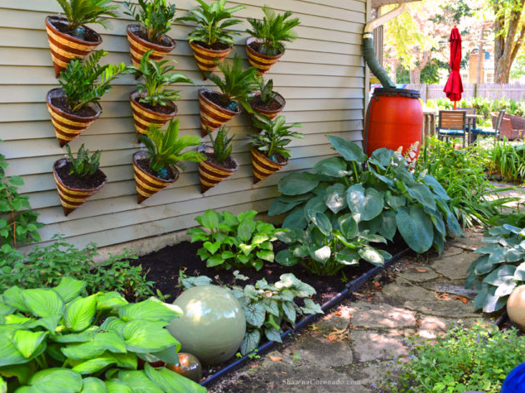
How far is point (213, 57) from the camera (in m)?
3.72
